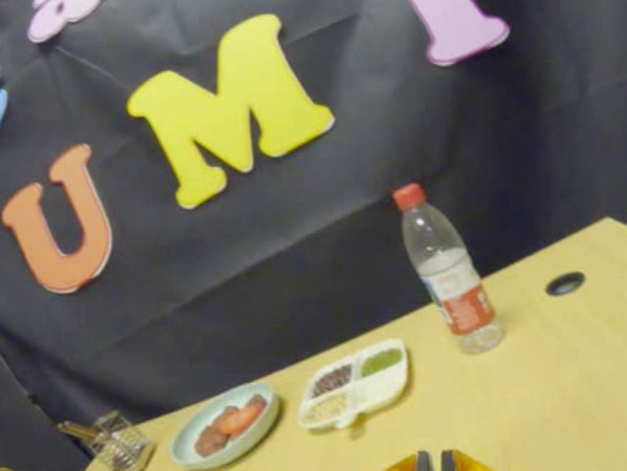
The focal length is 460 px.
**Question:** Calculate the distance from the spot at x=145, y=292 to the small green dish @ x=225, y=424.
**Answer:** 428 mm

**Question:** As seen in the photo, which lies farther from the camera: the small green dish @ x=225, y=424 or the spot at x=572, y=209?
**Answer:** the spot at x=572, y=209

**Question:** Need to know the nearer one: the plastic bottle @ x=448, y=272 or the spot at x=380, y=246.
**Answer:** the plastic bottle @ x=448, y=272

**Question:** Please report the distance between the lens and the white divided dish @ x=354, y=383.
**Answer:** 581 mm

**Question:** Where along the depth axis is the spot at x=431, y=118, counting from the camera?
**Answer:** 807 mm

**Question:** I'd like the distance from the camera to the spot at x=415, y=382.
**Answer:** 523 mm

